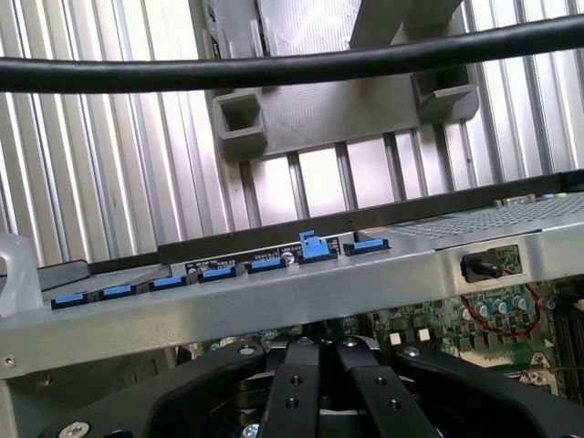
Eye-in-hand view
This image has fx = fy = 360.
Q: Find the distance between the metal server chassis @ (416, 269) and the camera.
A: roughly 11.8 cm
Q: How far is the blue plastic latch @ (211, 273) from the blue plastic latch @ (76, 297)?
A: roughly 5.5 cm
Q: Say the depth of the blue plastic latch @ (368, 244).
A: roughly 14.1 cm
